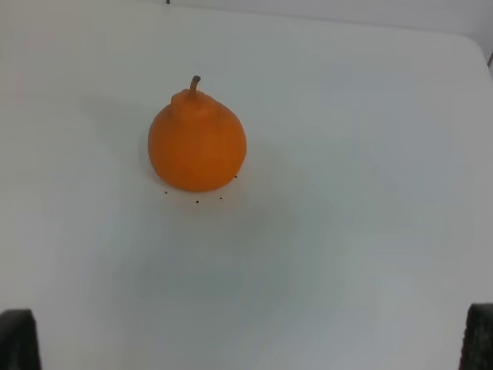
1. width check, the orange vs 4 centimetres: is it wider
yes
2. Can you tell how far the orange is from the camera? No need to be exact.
The camera is separated from the orange by 46 centimetres.
